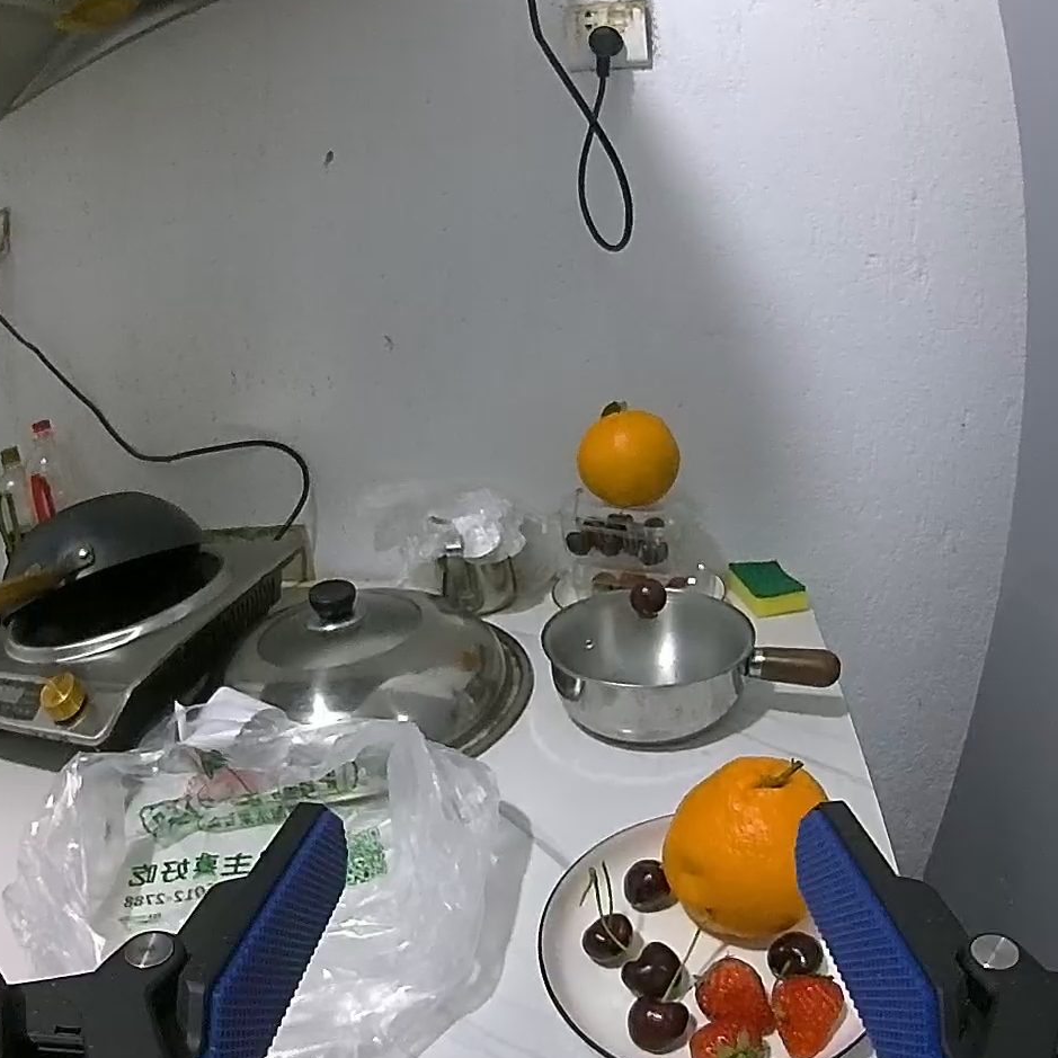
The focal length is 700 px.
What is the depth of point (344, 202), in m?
0.672
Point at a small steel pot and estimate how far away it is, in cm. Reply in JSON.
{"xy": [702, 642], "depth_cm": 56.4}
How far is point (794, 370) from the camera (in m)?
0.689
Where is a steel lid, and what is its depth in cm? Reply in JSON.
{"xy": [345, 652], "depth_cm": 55.3}
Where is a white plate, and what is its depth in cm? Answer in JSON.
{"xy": [589, 994], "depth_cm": 31.5}
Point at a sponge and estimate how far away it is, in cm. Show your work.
Location: (764, 587)
Endpoints: (729, 588), (806, 588)
Size in pixels = 806 - 729 = 77 px
Real size ~ 8.4 cm
Distance from the camera = focal length * real size / size in pixels = 700 * 8.4 / 77 = 76.4 cm
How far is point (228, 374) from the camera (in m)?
0.783
